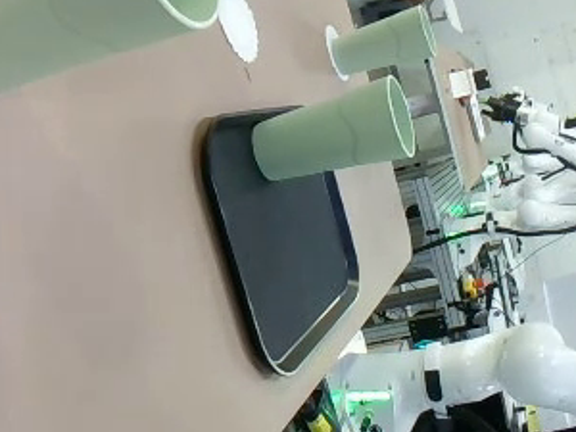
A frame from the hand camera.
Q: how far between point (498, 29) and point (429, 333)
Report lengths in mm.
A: Around 2939 mm.
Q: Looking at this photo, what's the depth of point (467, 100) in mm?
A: Somewhere near 2788 mm.
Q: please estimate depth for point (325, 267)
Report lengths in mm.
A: The camera is 840 mm from point (325, 267).
